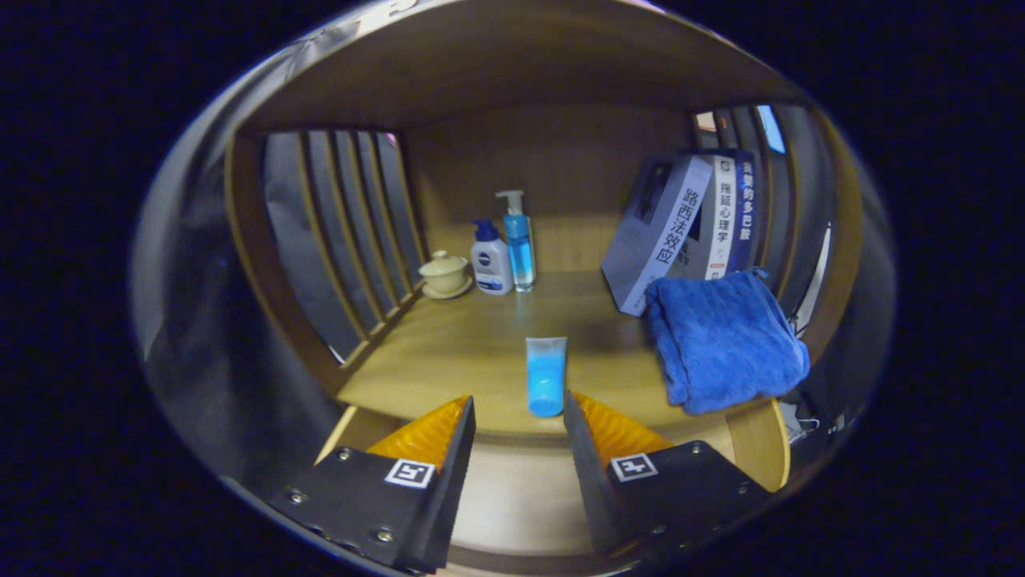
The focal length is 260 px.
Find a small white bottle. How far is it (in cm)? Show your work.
Position in the image: (489, 253)
Edge pixels: (470, 260), (508, 254)
Apparent size = sqrt((508 - 470)^2 + (260 - 254)^2) = 38 px
Physical size: about 6.4 cm
Depth = focal length * physical size / apparent size = 260 * 6.4 / 38 = 43.8 cm
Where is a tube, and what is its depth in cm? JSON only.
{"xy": [546, 405], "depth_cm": 20.0}
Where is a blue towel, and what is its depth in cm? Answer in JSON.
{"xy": [731, 349], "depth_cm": 17.4}
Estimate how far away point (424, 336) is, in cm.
34.6
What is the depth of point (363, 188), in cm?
29.4
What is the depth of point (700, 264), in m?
0.297
